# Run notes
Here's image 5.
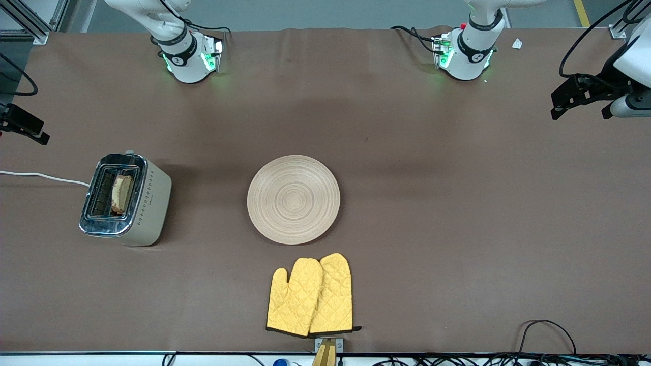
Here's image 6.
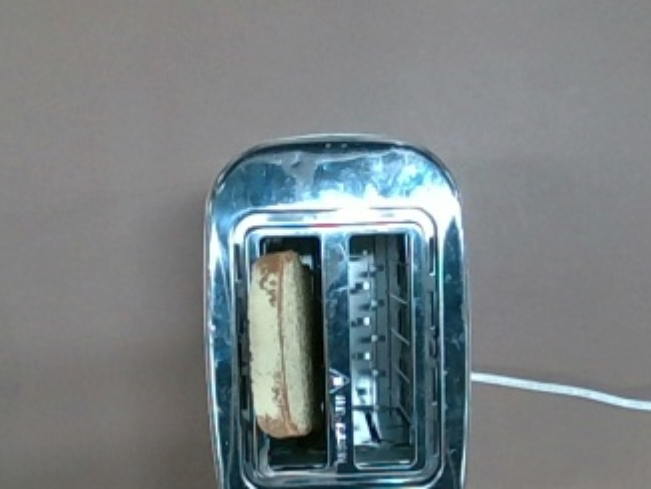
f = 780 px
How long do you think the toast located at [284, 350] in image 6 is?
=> 0.109 m
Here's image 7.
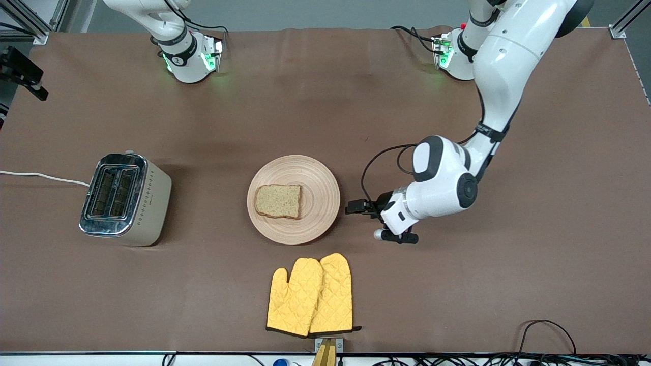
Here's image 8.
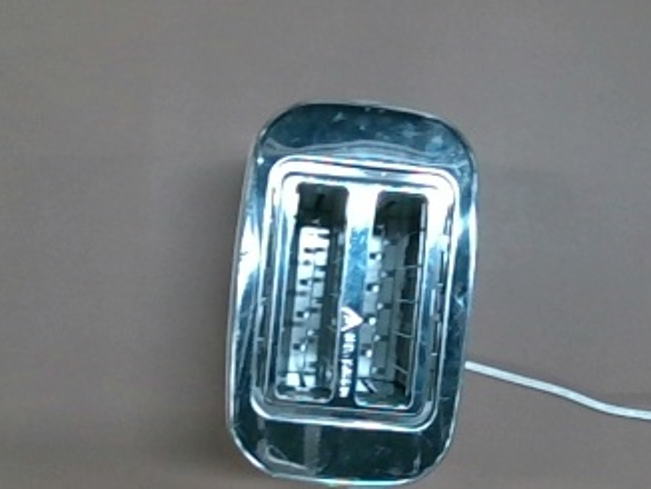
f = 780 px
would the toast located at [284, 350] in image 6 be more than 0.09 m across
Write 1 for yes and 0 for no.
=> 0
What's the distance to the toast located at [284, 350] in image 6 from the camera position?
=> 0.446 m
